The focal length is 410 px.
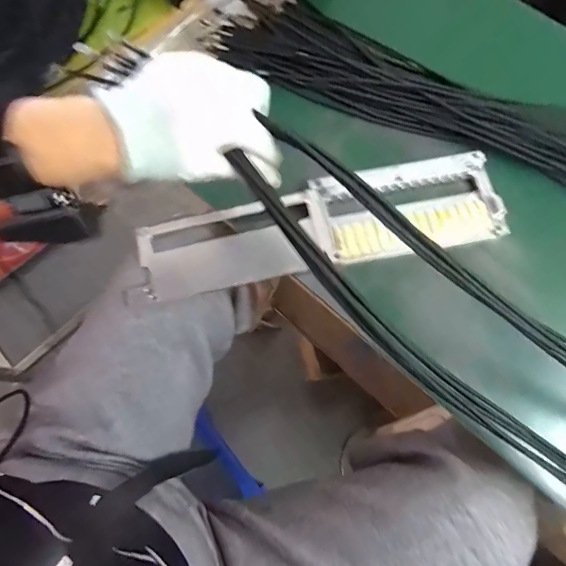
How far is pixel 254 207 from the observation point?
0.452 m

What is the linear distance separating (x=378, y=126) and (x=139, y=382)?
1.371 ft

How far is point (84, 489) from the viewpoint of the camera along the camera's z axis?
0.387 meters

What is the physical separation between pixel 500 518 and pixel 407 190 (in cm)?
33.5

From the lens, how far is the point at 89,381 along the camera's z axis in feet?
1.500

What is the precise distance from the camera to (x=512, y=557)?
14.12 inches

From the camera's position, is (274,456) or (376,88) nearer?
(376,88)

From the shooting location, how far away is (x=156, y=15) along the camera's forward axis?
0.521 meters

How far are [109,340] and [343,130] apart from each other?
0.381 m

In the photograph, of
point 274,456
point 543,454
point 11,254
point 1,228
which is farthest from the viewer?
point 274,456

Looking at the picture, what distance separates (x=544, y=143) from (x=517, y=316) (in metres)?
0.248

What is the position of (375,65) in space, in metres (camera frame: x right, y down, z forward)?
(0.112, -0.264, 0.497)

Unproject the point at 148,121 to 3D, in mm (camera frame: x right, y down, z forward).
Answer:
(-88, -105, 268)

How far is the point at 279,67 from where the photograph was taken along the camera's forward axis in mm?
497

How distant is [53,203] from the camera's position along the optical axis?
0.289 meters

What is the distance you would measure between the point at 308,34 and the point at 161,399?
46.7cm

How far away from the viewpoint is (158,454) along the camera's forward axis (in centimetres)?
48.5

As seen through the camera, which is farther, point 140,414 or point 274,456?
point 274,456

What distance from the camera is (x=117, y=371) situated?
0.452m

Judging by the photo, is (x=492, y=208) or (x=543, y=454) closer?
(x=543, y=454)

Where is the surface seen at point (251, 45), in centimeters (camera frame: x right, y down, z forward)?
(-3.9, -29.3, 50.7)

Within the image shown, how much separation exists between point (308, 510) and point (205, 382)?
185 mm

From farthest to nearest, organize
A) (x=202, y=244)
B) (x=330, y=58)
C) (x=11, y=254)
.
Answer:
(x=11, y=254)
(x=330, y=58)
(x=202, y=244)
